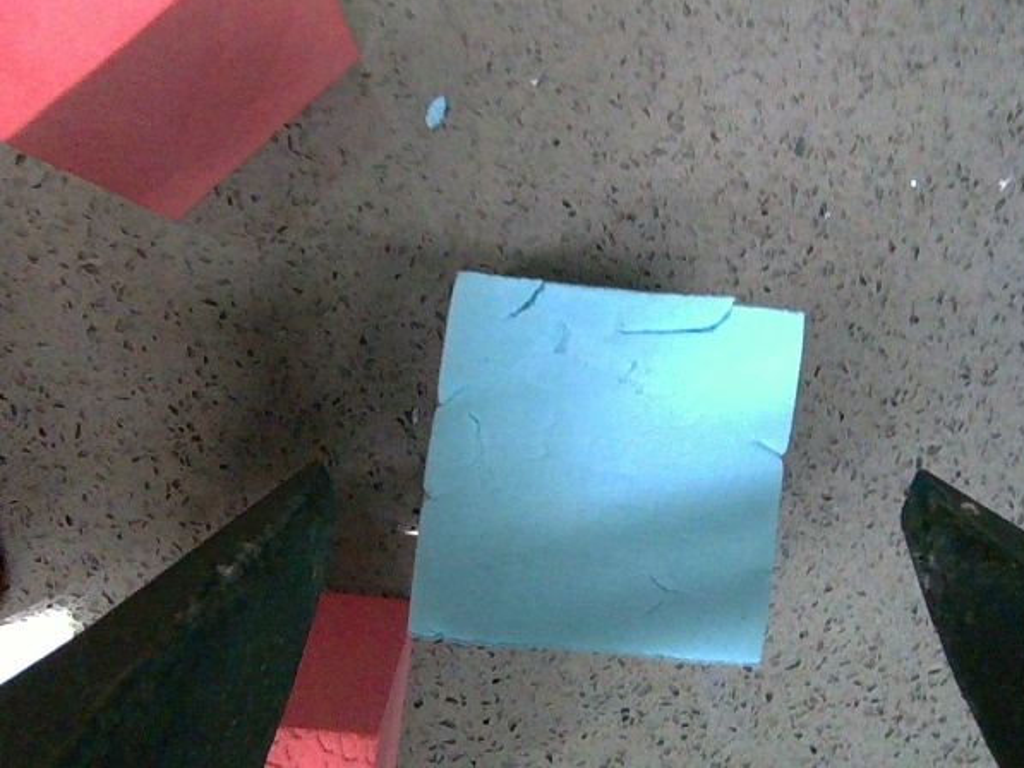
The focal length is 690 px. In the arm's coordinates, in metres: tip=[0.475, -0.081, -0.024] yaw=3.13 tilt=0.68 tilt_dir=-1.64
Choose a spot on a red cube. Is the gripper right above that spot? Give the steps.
Red cube: pixel (158, 60)
Where the gripper would land: (607, 489)
Error right in the image ~ -0.076 m
Error up in the image ~ 0.067 m
Image right, in the arm's axes = (cos(yaw), sin(yaw)) = (cos(3.13), sin(3.13)) = (-1.000, 0.012)
Image up, in the arm's axes = (-sin(yaw), cos(yaw)) = (-0.012, -1.000)
Move = error right * image right + error up * image up = -0.076 * (-1.000, 0.012) + 0.067 * (-0.012, -1.000) = (0.075, -0.068) m
Target = tip + move = (0.475, -0.081) + (0.075, -0.068) = (0.550, -0.149) m
Length of the move = sqrt(0.075**2 + (-0.068)**2) = 0.101 m
Lined up (within 0.02 m)? 0.101 >= 0.02, so no
